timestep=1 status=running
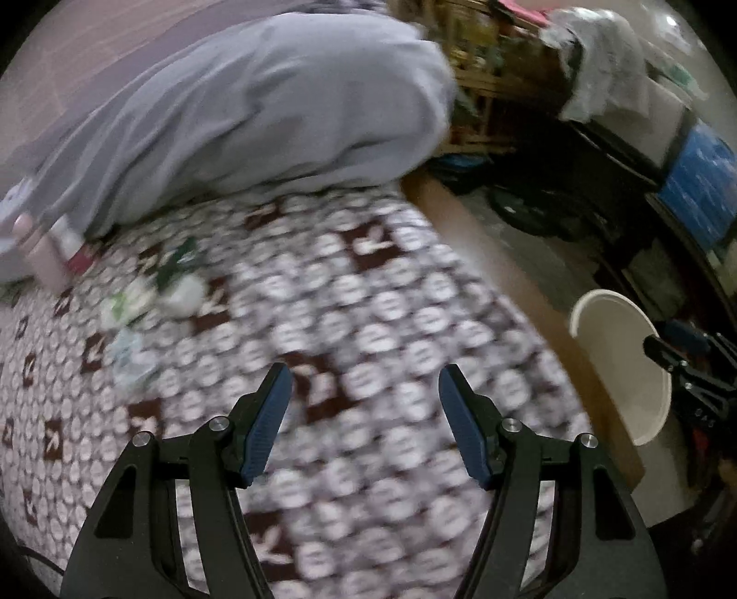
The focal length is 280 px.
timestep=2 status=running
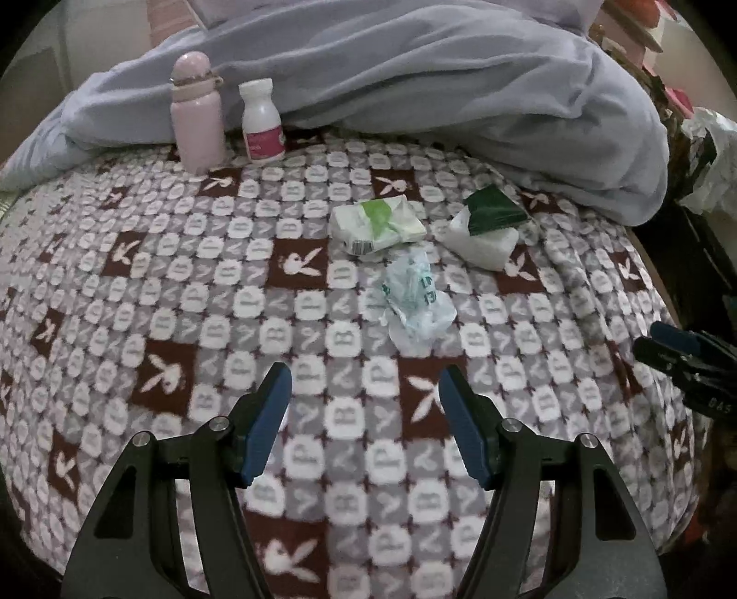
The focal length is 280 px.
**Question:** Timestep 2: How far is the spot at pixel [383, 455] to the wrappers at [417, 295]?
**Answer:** 10.6 centimeters.

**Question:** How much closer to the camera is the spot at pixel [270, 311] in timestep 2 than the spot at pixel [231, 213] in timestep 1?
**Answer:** 11.3 centimeters.

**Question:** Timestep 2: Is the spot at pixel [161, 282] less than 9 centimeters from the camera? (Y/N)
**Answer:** N.

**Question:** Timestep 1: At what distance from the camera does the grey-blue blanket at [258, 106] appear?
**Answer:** 21.2 centimeters.

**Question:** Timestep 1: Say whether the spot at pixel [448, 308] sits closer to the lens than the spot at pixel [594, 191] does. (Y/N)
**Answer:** Y.

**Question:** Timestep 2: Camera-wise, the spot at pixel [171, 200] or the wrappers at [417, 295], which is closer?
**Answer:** The wrappers at [417, 295].

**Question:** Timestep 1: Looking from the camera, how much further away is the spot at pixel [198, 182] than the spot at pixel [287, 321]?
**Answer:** 7.4 centimeters.

